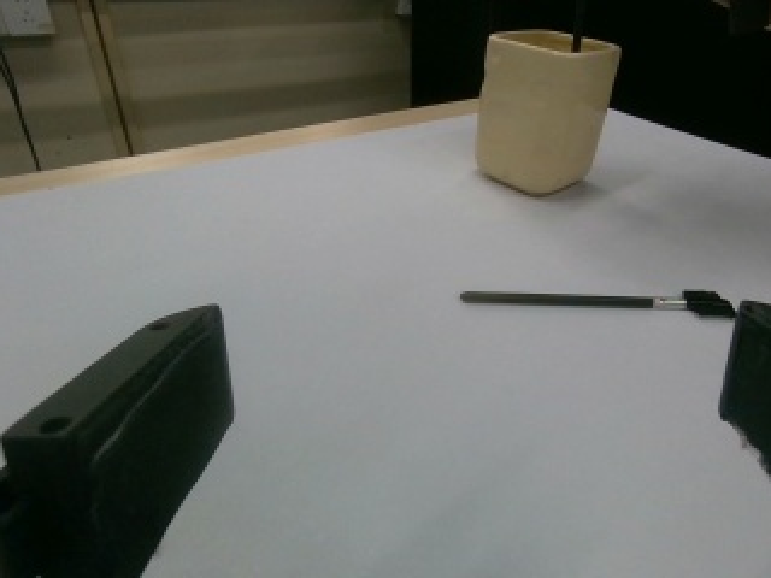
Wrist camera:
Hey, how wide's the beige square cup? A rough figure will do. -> 10 cm
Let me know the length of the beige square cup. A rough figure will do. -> 14 cm
